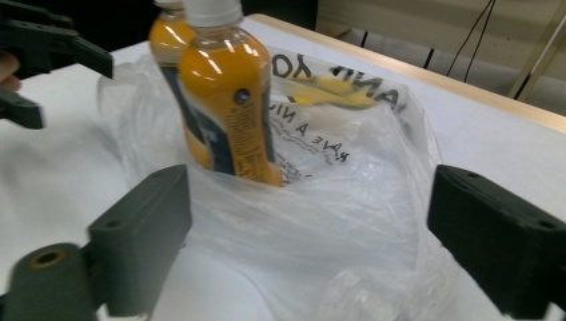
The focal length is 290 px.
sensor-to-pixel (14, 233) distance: 25.1 centimetres.
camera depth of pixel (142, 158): 29.7 centimetres.
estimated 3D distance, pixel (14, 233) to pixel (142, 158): 12.1 centimetres.
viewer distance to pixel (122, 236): 6.1 centimetres.
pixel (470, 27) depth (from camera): 126.2 centimetres.
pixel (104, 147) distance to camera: 32.4 centimetres.
